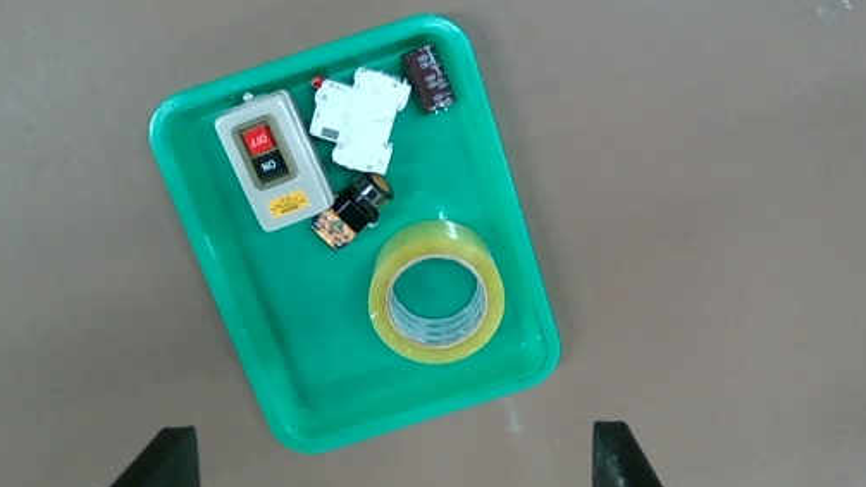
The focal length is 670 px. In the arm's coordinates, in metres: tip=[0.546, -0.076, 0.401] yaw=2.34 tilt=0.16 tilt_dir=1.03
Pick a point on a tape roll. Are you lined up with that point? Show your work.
Tape roll: pixel (448, 339)
Going straight down, the gripper lands at: (408, 143)
Gap right in the picture ≈ 0.029 m
Gap up in the picture ≈ -0.160 m
Picture right, in the arm's axes = (cos(yaw), sin(yaw)) = (cos(2.34), sin(2.34)) = (-0.696, 0.718)
Picture up, in the arm's axes = (-sin(yaw), cos(yaw)) = (-0.718, -0.696)
Move = gap right · picture right + gap up · picture up = 0.029 · (-0.696, 0.718) + (-0.160) · (-0.718, -0.696) = (0.095, 0.132) m
Target = tip + move = (0.546, -0.076) + (0.095, 0.132) = (0.641, 0.056) m
Distance to move = √(0.095² + 0.132²) = 0.163 m
Lined up (within 0.02 m)? 0.163 ≥ 0.02, so no
